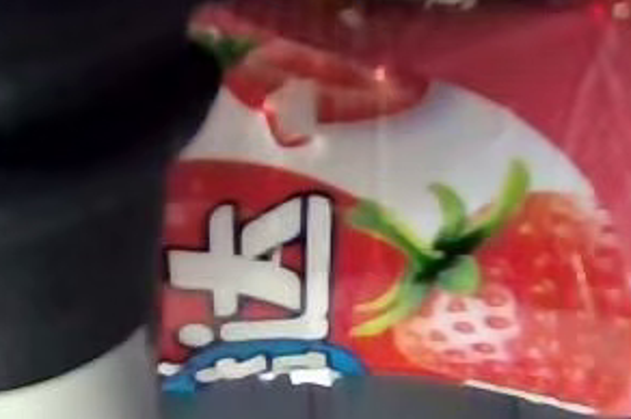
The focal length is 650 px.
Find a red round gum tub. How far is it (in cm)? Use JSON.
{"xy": [519, 227], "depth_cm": 8.4}
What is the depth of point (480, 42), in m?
0.083
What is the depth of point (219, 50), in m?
0.084
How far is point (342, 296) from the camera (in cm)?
8.7
